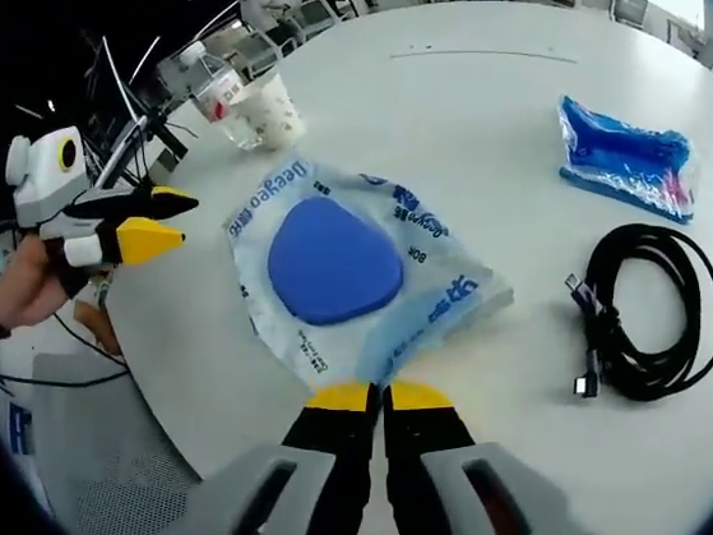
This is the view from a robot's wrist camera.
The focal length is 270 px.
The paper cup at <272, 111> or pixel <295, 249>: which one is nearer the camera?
pixel <295, 249>
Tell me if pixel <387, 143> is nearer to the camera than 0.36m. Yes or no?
yes
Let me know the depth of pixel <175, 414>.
approximately 17.2cm
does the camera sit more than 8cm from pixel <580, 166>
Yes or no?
yes
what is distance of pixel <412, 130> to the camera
approximately 21.4cm
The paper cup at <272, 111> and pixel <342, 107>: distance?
approximately 8.8cm
